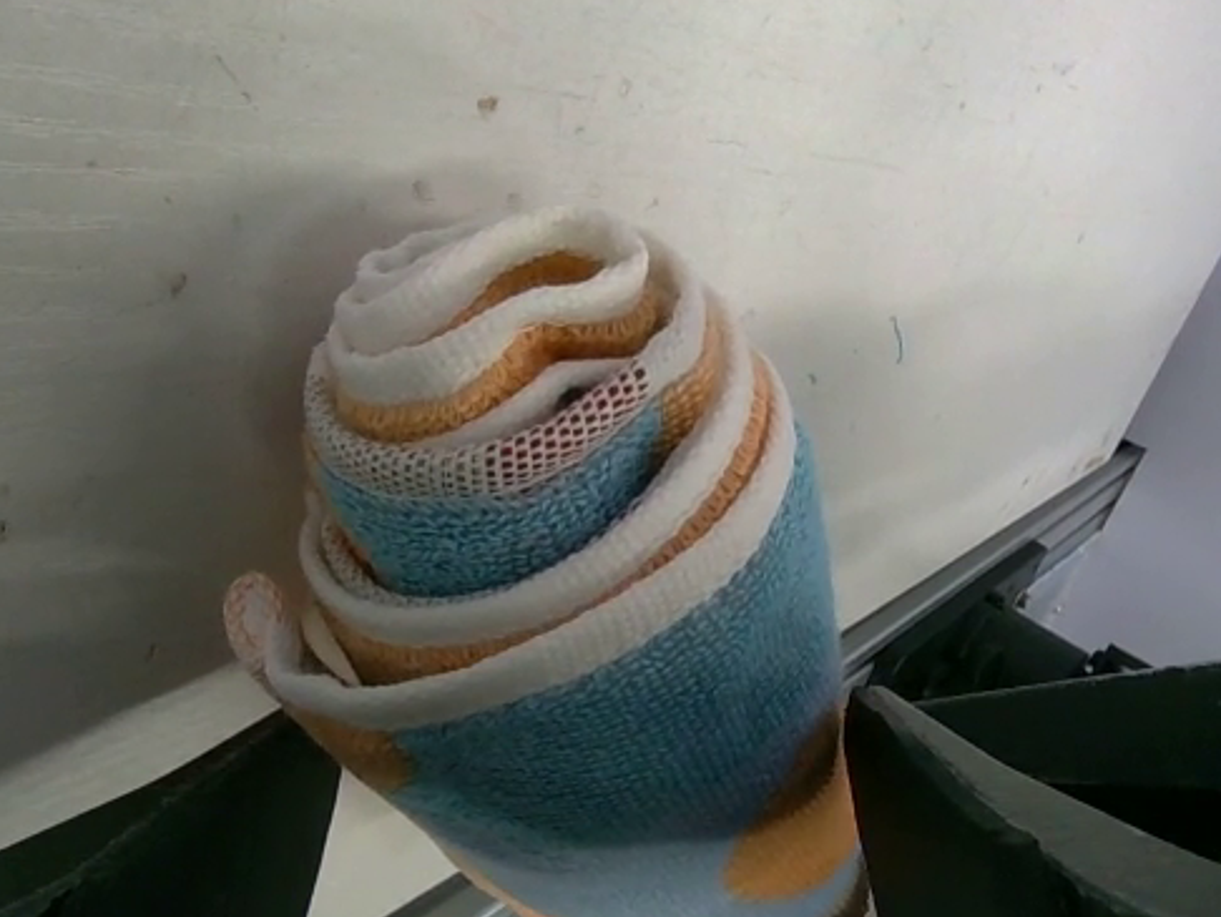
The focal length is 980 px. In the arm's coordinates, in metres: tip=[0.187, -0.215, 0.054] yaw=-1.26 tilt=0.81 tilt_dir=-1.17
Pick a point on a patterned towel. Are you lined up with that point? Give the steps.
Patterned towel: pixel (564, 639)
Spot straight below the gripper: (595, 697)
Gap right in the image ≈ -0.019 m
Gap up in the image ≈ 0.045 m
Image right, in the arm's axes = (cos(yaw), sin(yaw)) = (cos(-1.26), sin(-1.26)) = (0.306, -0.952)
Image up, in the arm's axes = (-sin(yaw), cos(yaw)) = (0.952, 0.306)
Move = gap right × image right + gap up × image up = -0.019 × (0.306, -0.952) + 0.045 × (0.952, 0.306) = (0.037, 0.032) m
Goal = tip + move = (0.187, -0.215) + (0.037, 0.032) = (0.224, -0.183) m
Distance to move = √(0.037² + 0.032²) = 0.049 m
Lined up (within 0.02 m)? 0.049 ≥ 0.02, so no
